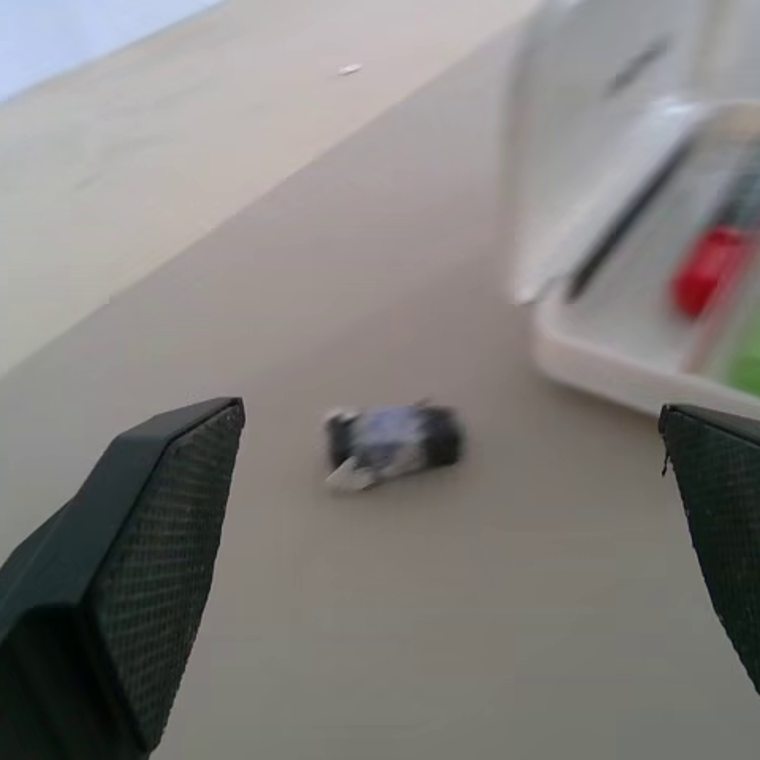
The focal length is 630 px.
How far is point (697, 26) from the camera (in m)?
0.25
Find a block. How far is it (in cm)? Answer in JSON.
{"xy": [396, 440], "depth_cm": 18.3}
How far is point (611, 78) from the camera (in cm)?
20.1
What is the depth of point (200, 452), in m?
0.08
